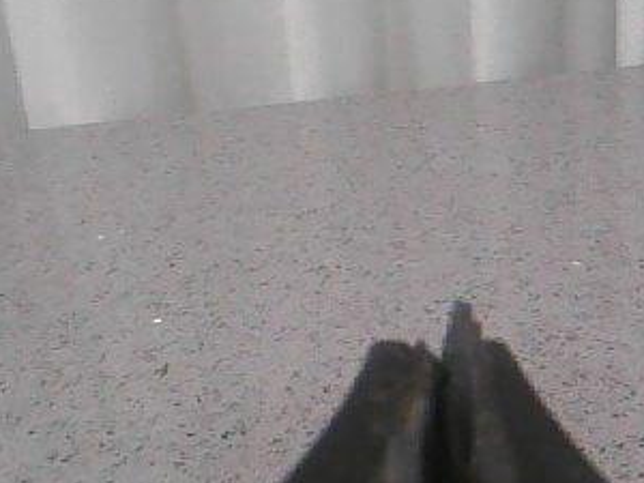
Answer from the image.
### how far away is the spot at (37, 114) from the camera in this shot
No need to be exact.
approximately 77 centimetres

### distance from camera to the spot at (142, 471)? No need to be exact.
approximately 41 centimetres

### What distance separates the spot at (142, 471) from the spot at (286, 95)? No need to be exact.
approximately 40 centimetres

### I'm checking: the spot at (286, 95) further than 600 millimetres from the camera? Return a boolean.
true

